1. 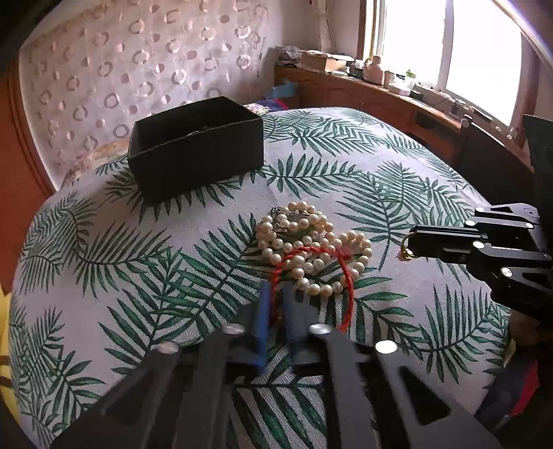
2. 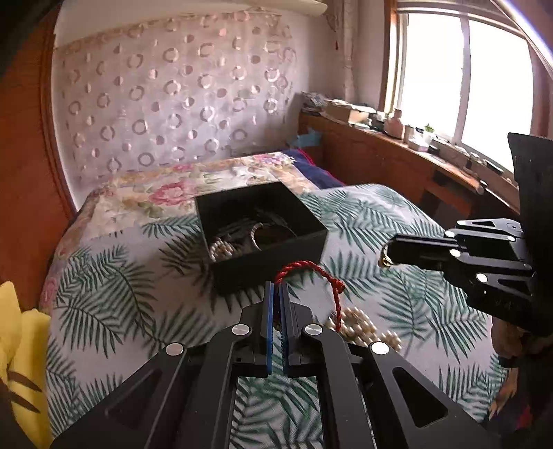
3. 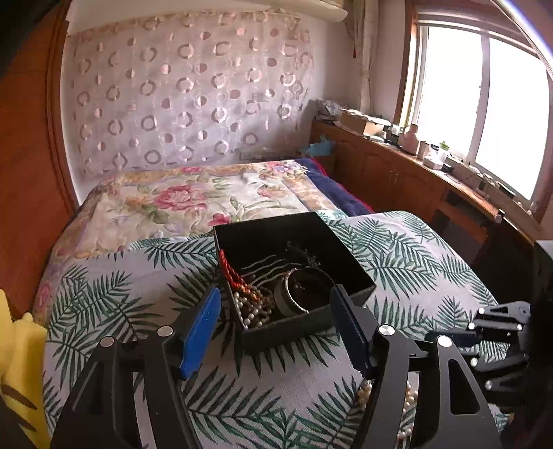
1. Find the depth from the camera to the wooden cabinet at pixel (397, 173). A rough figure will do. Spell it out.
One hundred twenty-six centimetres
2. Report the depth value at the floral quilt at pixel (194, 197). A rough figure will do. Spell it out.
Ninety-four centimetres
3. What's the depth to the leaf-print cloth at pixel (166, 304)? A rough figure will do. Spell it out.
Twenty centimetres
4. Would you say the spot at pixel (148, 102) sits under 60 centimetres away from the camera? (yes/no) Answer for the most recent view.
No
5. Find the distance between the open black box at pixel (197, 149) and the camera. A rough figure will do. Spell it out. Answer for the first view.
Sixteen centimetres
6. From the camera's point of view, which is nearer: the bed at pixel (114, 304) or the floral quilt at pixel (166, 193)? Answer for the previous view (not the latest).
The bed
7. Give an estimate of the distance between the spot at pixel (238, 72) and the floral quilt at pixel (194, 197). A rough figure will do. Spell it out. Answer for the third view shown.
One hundred thirty-four centimetres
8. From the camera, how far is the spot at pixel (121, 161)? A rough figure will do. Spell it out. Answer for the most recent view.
One hundred forty-eight centimetres
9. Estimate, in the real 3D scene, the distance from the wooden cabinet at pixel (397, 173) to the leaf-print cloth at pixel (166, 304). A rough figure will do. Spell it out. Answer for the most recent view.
One hundred fifty-two centimetres
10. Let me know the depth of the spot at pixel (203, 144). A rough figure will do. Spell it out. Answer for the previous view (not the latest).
One hundred eighty-two centimetres
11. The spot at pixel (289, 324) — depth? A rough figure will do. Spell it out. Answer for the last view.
Fifteen centimetres
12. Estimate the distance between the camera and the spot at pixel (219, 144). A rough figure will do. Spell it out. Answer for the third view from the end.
Seventeen centimetres
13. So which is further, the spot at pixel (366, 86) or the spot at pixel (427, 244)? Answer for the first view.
The spot at pixel (366, 86)
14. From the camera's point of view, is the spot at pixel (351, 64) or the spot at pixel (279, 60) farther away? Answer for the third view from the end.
The spot at pixel (279, 60)
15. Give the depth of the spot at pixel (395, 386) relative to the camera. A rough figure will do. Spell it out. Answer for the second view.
Four centimetres
